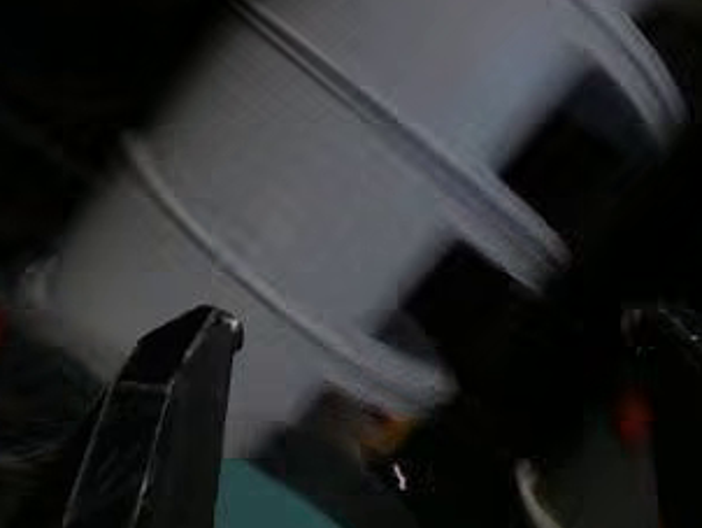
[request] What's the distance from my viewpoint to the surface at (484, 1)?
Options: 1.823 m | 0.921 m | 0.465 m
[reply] 0.465 m
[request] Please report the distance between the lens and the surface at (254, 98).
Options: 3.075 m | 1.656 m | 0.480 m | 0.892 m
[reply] 0.480 m
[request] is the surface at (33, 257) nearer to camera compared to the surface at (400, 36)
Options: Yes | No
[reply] No
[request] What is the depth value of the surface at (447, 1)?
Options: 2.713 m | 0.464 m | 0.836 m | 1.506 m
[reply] 0.464 m
